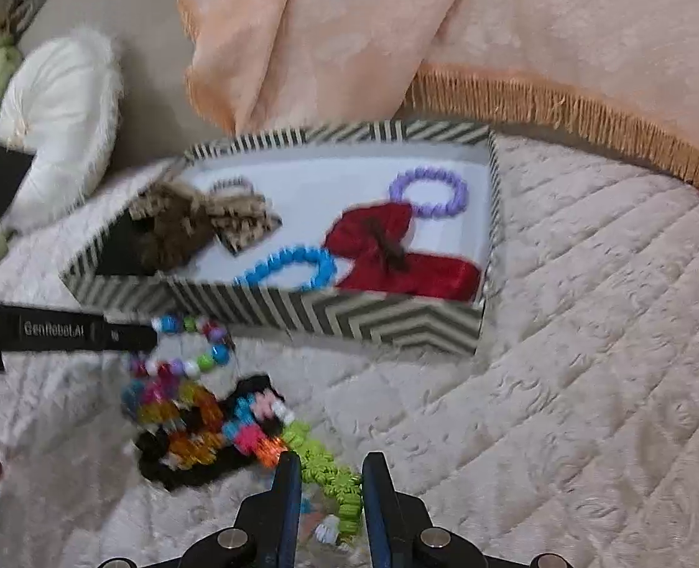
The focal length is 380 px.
Tell me the distance from the camera to the spot at column 102, row 296.
1. 0.090 metres
2. 0.152 metres
3. 0.433 metres
4. 0.256 metres
-> 4
Which has the lower depth value, the spot at column 173, row 139 or the spot at column 398, row 517?
1. the spot at column 173, row 139
2. the spot at column 398, row 517
-> 2
Can you estimate how far the spot at column 68, row 361 is from the spot at column 398, row 517?
1. 0.141 metres
2. 0.279 metres
-> 2
